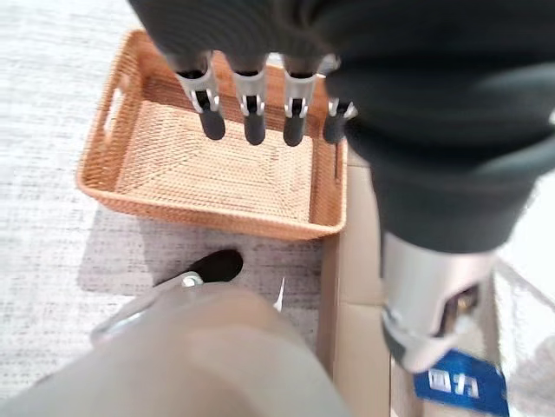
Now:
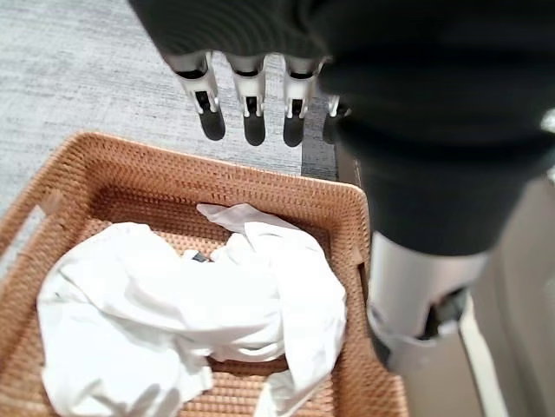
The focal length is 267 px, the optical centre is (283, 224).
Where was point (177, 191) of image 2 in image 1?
hidden
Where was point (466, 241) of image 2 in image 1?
on the gripper
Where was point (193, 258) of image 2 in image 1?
hidden
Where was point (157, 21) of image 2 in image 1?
on the gripper
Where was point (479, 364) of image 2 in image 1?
hidden
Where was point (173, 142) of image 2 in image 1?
hidden
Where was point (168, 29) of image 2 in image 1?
on the gripper
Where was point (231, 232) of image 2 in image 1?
hidden
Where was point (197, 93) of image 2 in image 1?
on the gripper
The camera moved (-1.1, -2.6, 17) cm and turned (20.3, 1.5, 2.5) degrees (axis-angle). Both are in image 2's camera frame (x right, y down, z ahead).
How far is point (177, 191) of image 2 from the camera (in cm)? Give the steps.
Same point in image 1: hidden, so can't triangulate
Estimated depth ≈ 40.2 cm
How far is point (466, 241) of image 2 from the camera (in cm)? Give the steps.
Same point in image 1: it moves with the camera, so can't triangulate
Estimated depth ≈ 6.4 cm
